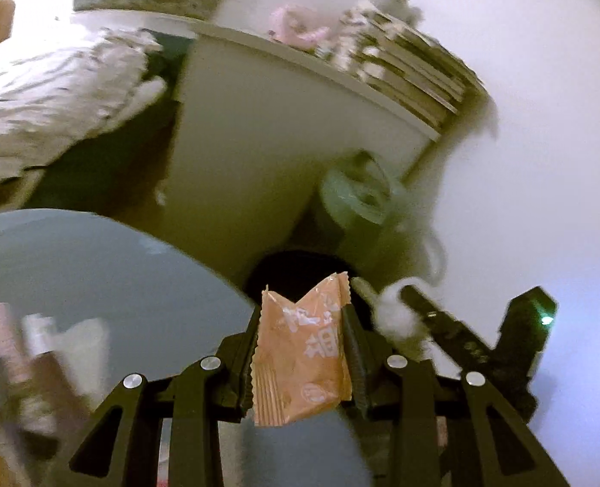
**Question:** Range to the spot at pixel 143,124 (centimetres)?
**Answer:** 82.8

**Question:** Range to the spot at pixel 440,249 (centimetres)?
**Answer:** 52.4

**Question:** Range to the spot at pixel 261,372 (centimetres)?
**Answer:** 8.9

